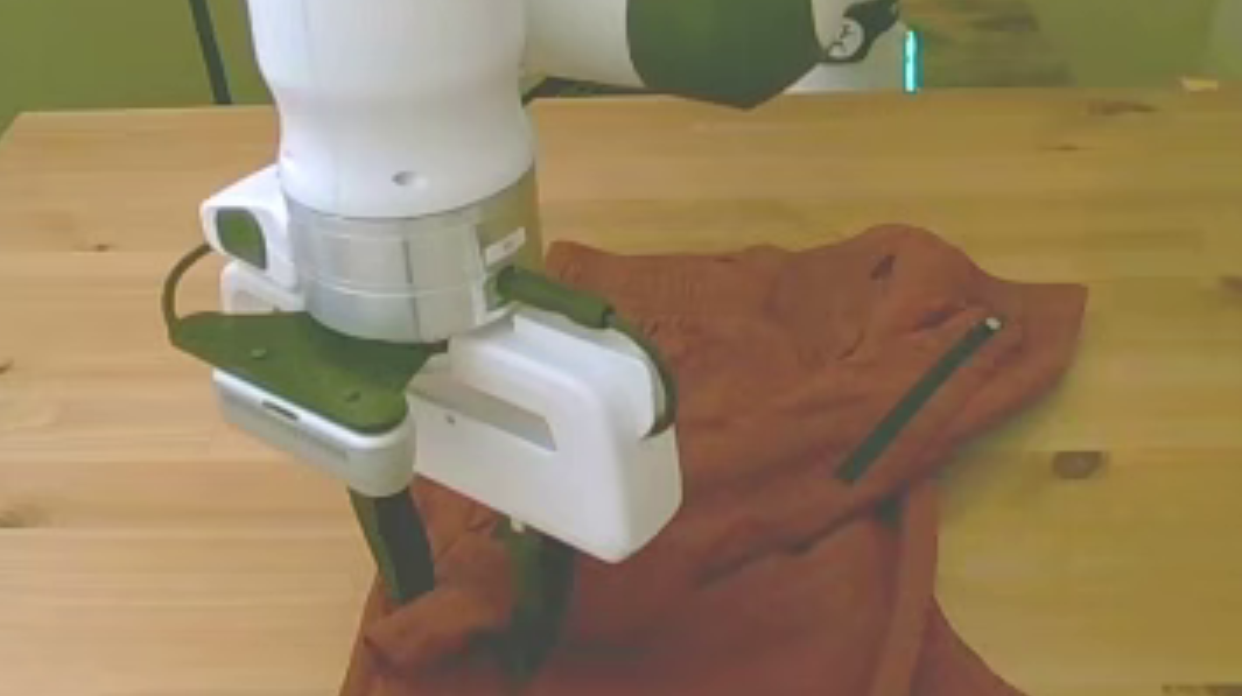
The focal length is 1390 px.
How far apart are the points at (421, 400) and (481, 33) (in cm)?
14.7
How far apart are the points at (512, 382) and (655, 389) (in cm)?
5.0
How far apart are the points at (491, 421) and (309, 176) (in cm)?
10.6
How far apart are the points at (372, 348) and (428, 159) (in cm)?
8.3
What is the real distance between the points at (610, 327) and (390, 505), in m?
0.18
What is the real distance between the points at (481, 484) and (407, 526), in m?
0.10
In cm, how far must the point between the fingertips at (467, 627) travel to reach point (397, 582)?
3.6
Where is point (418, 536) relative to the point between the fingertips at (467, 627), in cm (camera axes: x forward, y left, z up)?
1.4, 2.2, 3.4
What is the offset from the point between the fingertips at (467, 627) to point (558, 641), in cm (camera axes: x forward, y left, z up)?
-2.5, -3.9, 0.2
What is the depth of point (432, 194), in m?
0.44
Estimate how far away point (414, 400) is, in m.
0.50
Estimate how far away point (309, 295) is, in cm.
47.3
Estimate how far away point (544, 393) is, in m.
0.45
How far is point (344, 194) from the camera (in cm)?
43.7
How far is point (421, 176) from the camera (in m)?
0.43
